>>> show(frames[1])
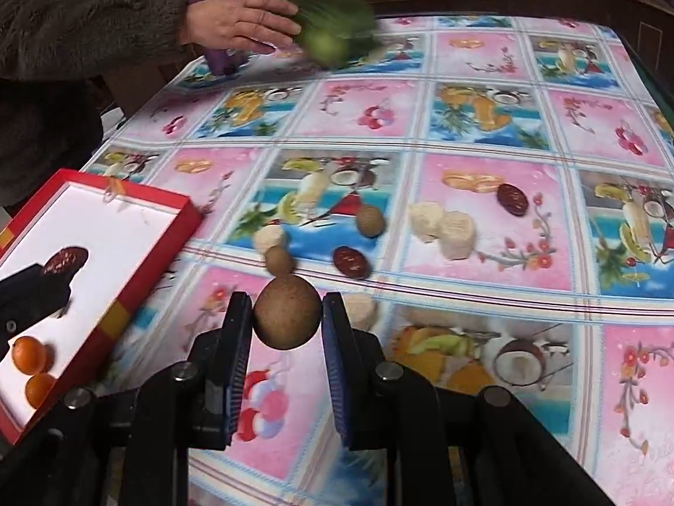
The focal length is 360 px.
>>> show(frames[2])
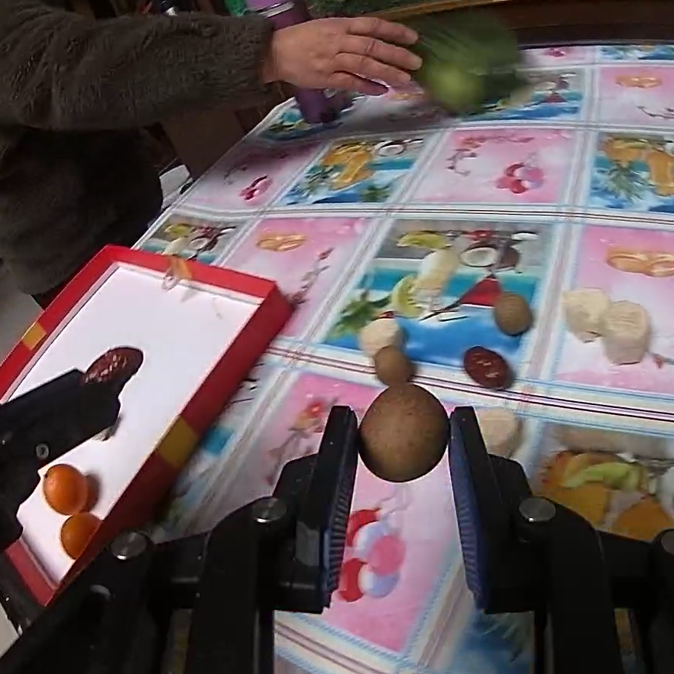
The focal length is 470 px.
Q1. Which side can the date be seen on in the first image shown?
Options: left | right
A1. left

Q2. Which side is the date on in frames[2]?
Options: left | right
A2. left

